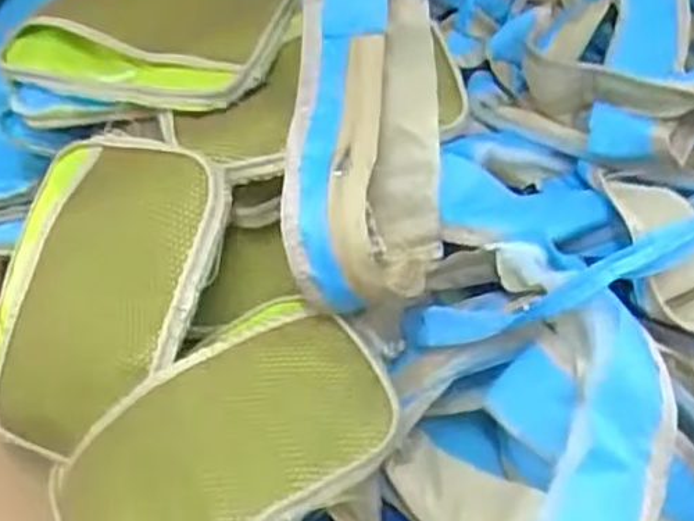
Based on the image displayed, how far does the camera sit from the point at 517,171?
556 millimetres

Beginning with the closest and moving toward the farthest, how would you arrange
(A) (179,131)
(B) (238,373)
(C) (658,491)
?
(C) (658,491) → (B) (238,373) → (A) (179,131)

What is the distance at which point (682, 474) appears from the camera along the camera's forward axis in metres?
0.47

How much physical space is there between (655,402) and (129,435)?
0.923ft

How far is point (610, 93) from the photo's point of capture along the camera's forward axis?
22.45 inches

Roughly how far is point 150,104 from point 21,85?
0.318ft

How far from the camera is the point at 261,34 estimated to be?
582 millimetres

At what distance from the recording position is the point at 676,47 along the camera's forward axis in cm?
60.1

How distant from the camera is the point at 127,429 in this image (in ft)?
1.60

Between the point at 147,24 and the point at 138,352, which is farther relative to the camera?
the point at 147,24

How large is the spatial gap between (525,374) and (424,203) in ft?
0.40

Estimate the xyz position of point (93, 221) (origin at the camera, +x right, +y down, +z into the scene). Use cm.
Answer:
(-15.5, -2.4, 53.3)

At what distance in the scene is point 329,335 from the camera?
0.49 metres

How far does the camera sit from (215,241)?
19.38 inches

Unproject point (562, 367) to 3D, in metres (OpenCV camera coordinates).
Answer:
(0.114, 0.057, 0.464)

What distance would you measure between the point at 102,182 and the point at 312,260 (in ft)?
0.51

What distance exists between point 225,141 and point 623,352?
0.28 metres

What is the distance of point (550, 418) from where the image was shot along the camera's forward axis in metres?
0.47

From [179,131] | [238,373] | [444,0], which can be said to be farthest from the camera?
[444,0]

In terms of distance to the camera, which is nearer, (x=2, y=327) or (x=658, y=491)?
(x=658, y=491)

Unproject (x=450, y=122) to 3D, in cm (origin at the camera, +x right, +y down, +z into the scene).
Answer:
(6.6, -8.8, 55.8)

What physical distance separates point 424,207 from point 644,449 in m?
0.19

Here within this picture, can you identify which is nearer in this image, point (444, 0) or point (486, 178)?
point (486, 178)
